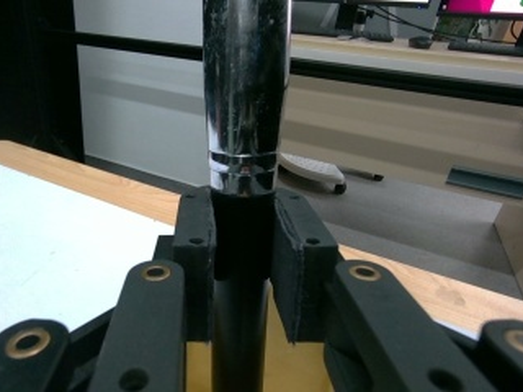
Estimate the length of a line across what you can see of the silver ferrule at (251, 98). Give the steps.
Actual span ≈ 1.7 cm
Opposite edges: (205, 98), (283, 98)
Span in pixels = 283 − 205 = 78 px
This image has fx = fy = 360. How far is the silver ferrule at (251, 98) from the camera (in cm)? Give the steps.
Depth = focal length × actual span ÷ span in pixels = 360 × 1.7 ÷ 78 = 7.8 cm
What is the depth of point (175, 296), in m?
0.061
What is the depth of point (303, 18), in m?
1.806
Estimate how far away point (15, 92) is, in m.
1.302
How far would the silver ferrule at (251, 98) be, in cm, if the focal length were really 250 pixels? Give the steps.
Depth = focal length × actual span ÷ span in pixels = 250 × 1.7 ÷ 78 = 5.4 cm
